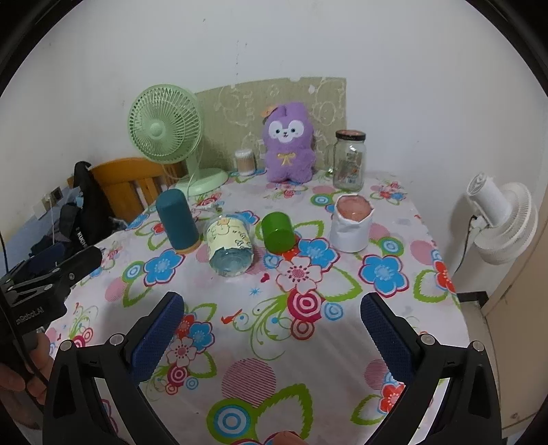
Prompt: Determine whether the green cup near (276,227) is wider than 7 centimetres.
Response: No

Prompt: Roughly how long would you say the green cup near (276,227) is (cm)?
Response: My estimate is 6.5 centimetres.

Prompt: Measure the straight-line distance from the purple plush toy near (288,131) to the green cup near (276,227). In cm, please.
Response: roughly 30.5 centimetres

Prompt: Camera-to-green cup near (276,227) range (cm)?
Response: I'd estimate 31.0 centimetres.

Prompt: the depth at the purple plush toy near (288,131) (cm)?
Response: I'd estimate 48.6 centimetres.

